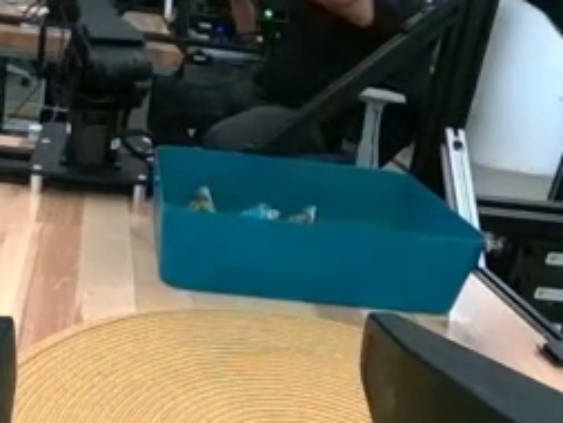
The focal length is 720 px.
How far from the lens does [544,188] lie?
3.880m

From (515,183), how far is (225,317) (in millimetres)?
3608

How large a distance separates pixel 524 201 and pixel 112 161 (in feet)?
1.581

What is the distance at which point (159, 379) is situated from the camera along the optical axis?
0.436 metres

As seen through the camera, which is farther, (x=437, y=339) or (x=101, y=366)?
(x=101, y=366)

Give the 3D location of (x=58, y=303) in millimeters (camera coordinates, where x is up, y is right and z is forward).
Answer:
(-66, -159, 496)

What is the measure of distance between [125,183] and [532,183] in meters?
3.448

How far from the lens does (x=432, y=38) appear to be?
2.515 feet

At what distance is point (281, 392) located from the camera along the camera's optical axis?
453 millimetres

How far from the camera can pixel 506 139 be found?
396.7cm

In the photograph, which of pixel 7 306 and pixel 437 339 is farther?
pixel 7 306

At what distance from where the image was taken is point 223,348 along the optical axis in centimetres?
48.8

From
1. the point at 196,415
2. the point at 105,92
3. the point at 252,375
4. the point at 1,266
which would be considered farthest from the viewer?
the point at 105,92

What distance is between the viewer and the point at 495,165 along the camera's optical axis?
158.14 inches

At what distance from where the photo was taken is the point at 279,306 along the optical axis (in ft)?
1.870

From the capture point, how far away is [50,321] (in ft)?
1.555

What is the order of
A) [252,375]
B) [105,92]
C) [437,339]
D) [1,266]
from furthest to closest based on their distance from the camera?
[105,92] > [1,266] > [252,375] > [437,339]

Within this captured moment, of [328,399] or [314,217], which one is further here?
[314,217]

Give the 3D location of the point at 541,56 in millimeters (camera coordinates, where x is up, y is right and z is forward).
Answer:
(744, 1218, 3810)

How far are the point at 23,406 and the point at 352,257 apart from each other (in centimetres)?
28.3

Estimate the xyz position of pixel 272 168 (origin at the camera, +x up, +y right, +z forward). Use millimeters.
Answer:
(42, -12, 721)

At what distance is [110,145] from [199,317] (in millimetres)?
292

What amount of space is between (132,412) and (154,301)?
0.142 meters
